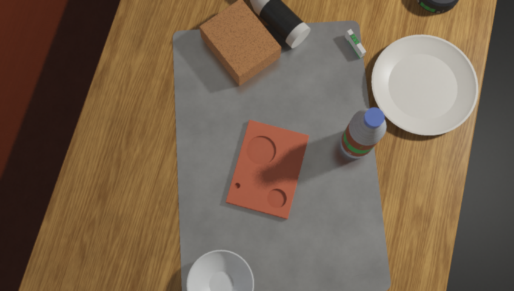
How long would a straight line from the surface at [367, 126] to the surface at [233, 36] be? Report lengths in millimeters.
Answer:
302 millimeters
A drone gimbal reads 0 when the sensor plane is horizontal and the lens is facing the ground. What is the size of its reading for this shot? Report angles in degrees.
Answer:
14 degrees
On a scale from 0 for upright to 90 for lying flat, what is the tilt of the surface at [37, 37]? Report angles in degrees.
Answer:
0 degrees
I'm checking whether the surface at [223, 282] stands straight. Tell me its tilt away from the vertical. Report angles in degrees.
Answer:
90 degrees
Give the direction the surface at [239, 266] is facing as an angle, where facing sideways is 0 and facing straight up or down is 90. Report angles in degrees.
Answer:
47 degrees
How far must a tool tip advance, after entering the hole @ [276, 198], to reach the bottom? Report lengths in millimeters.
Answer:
5 millimeters
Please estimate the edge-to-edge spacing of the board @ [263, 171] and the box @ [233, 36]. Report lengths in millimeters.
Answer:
69 millimeters
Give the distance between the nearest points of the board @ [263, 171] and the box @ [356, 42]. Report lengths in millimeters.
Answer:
178 millimeters
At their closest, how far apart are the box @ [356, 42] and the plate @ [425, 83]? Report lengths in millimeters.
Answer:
24 millimeters
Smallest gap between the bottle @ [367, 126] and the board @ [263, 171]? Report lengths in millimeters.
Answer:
56 millimeters
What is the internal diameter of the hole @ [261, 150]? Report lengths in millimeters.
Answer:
52 millimeters
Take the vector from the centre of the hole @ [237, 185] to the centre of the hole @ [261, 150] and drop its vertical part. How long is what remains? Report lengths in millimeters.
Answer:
75 millimeters
